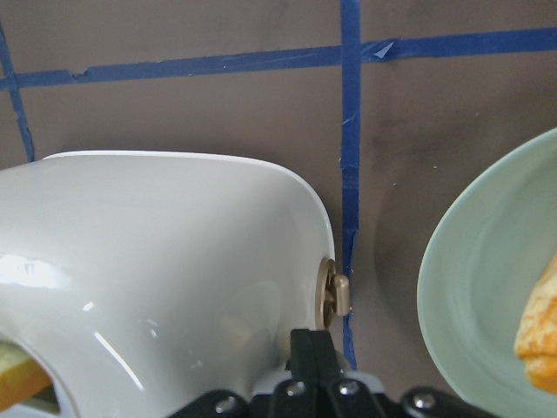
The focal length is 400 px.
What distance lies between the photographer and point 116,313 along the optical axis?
11.6 centimetres

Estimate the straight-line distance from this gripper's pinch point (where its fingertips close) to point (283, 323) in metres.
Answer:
0.019

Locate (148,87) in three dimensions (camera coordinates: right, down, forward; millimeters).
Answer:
(-87, -77, 259)

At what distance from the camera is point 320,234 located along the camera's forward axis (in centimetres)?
22.5

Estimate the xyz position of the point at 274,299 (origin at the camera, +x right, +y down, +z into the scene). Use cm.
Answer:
(-0.4, 3.9, 16.8)

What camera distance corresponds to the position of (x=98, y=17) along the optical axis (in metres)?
0.253

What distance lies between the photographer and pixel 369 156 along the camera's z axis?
231mm

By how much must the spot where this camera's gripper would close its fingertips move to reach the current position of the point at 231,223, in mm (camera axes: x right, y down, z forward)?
(-32, -53, 6)

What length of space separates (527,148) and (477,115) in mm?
32

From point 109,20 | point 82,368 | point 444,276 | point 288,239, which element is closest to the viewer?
point 82,368

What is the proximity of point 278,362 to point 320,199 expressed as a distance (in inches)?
4.44

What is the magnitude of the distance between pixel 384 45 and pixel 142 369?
0.185 meters

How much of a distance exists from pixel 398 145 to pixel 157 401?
172 mm

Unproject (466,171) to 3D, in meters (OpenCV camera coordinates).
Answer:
(0.099, -0.019, 0.217)

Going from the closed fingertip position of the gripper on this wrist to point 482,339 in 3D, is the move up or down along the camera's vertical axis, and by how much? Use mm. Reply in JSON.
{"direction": "down", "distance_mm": 20}

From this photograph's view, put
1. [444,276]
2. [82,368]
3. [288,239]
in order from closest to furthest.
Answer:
1. [82,368]
2. [288,239]
3. [444,276]

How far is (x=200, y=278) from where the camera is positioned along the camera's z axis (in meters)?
0.137

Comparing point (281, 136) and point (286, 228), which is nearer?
point (286, 228)

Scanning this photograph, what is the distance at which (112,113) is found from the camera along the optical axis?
27.5 centimetres

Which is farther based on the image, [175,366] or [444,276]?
[444,276]

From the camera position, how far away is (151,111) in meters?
0.265

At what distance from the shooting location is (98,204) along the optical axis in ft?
0.565

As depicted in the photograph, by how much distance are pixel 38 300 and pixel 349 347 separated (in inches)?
8.43

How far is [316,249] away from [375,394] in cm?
10.5

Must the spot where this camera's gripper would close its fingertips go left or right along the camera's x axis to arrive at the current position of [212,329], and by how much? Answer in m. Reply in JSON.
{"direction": "left", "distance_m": 0.034}

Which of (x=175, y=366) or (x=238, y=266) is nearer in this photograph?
(x=175, y=366)

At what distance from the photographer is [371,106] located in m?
0.221
